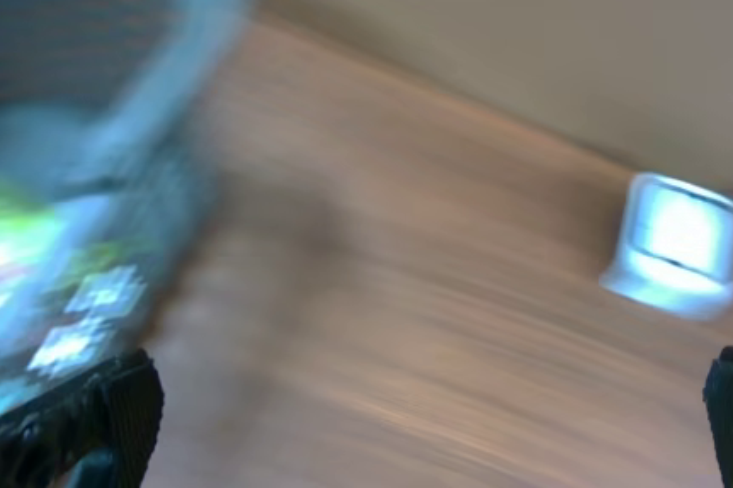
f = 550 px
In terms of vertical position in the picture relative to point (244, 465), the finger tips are further up.
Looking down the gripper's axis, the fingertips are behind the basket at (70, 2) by 353 millimetres.
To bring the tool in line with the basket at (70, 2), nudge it left.
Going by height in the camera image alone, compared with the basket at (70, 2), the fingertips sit lower.
